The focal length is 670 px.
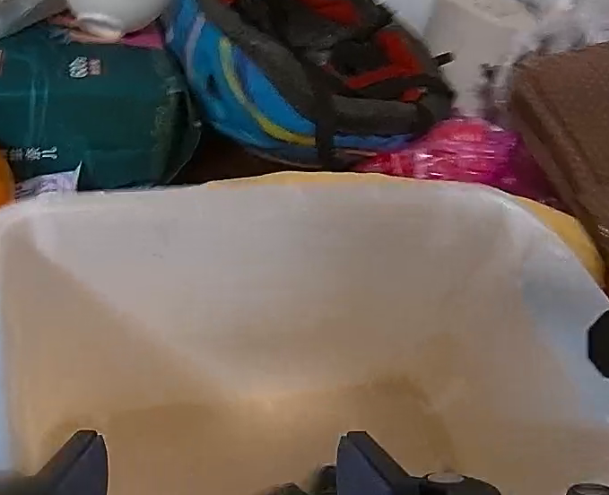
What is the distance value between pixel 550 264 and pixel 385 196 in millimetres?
91

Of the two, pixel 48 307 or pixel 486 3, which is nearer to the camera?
pixel 48 307

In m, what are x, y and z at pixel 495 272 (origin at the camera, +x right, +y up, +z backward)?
(0.104, -0.012, -0.351)

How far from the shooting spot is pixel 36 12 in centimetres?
47.5

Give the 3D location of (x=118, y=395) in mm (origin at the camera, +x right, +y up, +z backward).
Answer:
(-95, -77, -331)

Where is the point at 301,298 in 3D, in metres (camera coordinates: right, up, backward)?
(-0.001, -0.025, -0.336)

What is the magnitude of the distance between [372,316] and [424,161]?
7.90 inches

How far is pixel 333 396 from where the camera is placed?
0.385 m

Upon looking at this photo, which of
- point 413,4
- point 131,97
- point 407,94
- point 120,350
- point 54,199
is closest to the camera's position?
point 54,199

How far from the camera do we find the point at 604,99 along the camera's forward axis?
49.1 cm

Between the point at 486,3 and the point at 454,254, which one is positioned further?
the point at 486,3

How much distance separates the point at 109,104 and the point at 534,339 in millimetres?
313

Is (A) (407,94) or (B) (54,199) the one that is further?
(A) (407,94)

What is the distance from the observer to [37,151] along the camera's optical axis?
0.444 metres

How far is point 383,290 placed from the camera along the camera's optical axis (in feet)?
1.168

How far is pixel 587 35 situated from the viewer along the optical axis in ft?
1.830

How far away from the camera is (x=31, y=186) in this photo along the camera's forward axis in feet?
1.455

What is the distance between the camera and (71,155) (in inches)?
17.95

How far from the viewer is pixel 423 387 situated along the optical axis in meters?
0.399

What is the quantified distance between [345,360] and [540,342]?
0.371 ft

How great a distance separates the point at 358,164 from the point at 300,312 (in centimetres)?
22.8

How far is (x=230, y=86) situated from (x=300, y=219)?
21.5 centimetres

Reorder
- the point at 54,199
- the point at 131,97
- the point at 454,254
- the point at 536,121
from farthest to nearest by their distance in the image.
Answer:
the point at 536,121, the point at 131,97, the point at 454,254, the point at 54,199
